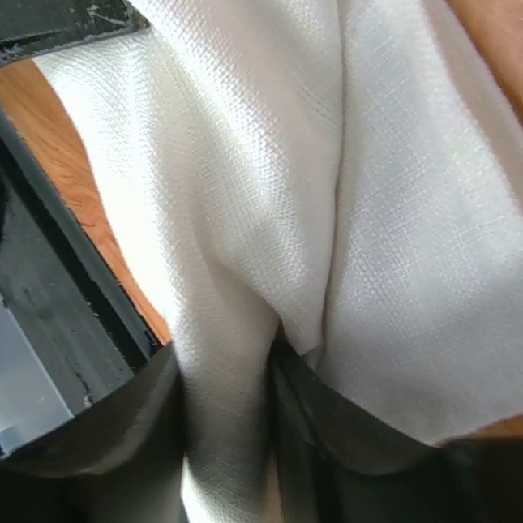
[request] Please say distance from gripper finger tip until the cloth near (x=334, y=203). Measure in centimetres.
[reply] 5.4 centimetres
